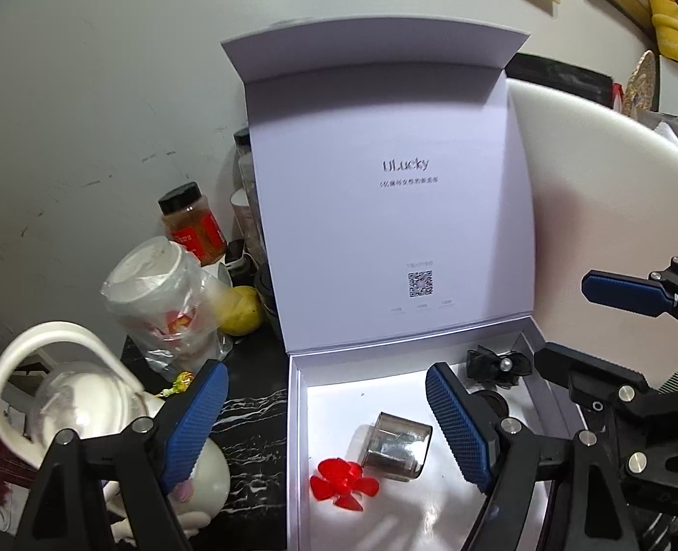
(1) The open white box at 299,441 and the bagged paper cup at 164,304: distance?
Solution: ~161mm
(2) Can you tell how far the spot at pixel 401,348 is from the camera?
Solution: ~242mm
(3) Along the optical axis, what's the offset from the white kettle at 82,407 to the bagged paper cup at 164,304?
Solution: ~127mm
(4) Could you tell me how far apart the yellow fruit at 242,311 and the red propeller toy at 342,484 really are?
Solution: ~200mm
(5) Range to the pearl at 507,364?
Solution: ~223mm
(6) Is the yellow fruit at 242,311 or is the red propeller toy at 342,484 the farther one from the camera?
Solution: the yellow fruit
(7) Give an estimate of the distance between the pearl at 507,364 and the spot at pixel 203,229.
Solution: ~380mm
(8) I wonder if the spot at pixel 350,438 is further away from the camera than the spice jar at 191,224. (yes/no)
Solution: no
